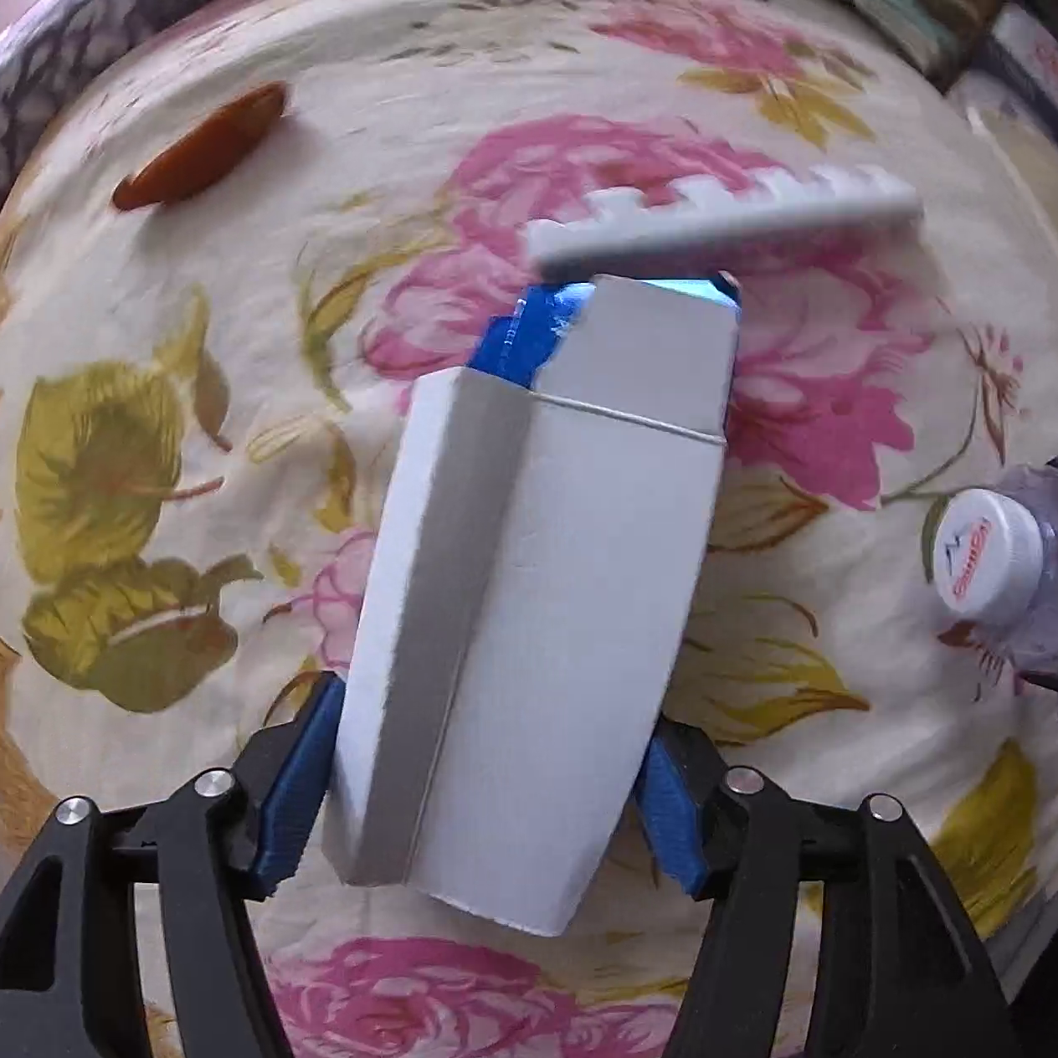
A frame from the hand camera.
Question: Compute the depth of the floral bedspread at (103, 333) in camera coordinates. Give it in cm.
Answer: 14.7cm

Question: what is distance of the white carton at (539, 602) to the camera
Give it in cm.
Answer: 8.7cm

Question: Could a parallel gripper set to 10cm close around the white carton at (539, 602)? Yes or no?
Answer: Yes

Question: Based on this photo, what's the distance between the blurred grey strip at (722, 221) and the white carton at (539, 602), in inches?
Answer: 3.7in

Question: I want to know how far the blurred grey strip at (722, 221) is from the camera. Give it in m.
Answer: 0.088m

